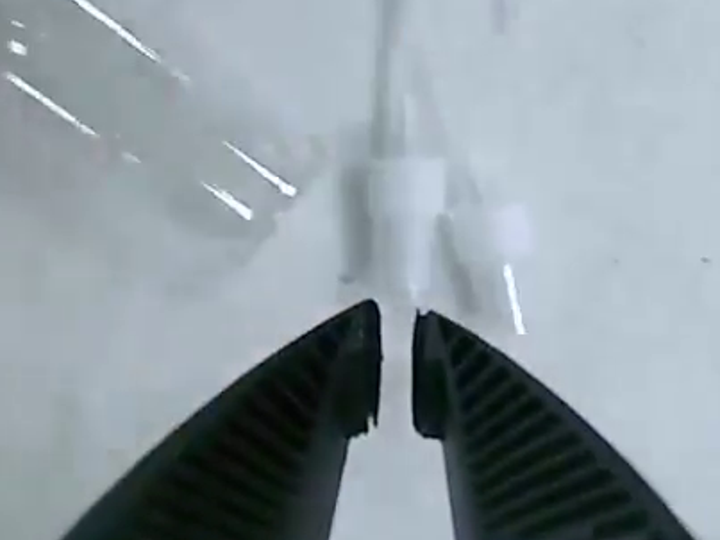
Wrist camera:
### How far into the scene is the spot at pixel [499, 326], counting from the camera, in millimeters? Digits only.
251

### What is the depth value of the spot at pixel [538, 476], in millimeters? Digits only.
98

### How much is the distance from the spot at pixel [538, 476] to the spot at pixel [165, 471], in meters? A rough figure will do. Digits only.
0.04

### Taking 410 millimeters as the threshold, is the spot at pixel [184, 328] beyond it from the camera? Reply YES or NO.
NO

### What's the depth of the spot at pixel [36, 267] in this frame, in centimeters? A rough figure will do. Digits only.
23

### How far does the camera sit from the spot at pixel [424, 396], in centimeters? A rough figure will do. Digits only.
13

